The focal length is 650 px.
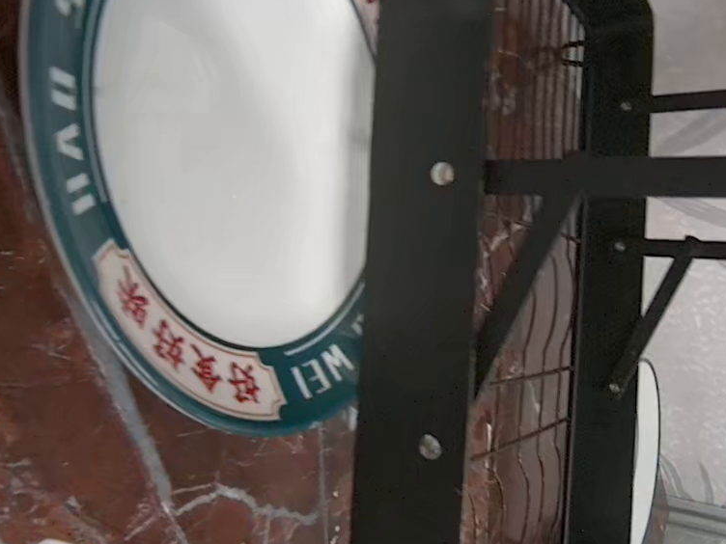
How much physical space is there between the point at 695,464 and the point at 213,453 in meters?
0.856

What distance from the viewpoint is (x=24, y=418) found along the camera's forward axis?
0.590 ft

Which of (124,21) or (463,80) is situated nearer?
(124,21)

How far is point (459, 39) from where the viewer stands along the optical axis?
0.242 metres

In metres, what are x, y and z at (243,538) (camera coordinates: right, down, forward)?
(-0.046, 0.096, 0.248)

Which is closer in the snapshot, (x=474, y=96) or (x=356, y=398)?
(x=474, y=96)

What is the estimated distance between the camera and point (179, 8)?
208mm

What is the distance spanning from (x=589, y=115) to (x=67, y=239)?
16.80 inches

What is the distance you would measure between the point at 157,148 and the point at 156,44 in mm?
29

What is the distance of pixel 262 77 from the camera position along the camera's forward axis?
0.789 feet

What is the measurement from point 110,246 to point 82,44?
5.0 cm

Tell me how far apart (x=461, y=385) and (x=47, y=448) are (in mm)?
134

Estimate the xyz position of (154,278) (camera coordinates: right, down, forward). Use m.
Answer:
(-0.063, 0.002, 0.199)

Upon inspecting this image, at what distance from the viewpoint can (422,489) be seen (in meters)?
0.238

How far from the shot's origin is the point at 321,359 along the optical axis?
0.258 meters

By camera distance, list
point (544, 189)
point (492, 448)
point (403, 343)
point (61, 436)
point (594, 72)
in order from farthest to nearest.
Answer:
point (594, 72)
point (492, 448)
point (403, 343)
point (544, 189)
point (61, 436)

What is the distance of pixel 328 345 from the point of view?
0.265 m

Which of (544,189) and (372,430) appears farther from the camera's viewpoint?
(372,430)

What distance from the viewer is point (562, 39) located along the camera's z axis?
19.84 inches

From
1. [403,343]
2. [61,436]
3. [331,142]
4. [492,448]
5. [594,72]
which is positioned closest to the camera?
[61,436]

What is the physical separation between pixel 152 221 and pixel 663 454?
901mm

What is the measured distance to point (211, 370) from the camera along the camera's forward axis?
0.690 feet

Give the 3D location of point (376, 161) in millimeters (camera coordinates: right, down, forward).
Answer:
(6, -41, 261)
